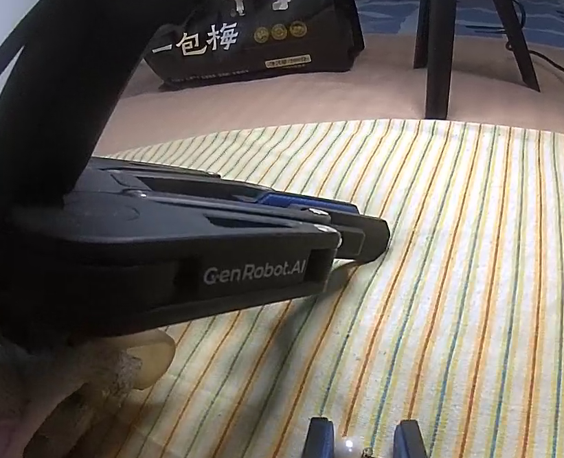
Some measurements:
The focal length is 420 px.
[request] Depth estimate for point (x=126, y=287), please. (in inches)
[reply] 2.9 inches
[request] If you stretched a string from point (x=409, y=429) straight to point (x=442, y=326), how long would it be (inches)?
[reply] 1.8 inches
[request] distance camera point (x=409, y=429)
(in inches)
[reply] 4.0 inches
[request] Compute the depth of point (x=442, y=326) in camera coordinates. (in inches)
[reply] 5.3 inches
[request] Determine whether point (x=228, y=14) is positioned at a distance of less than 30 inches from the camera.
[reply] yes
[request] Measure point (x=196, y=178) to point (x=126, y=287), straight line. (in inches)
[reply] 3.7 inches
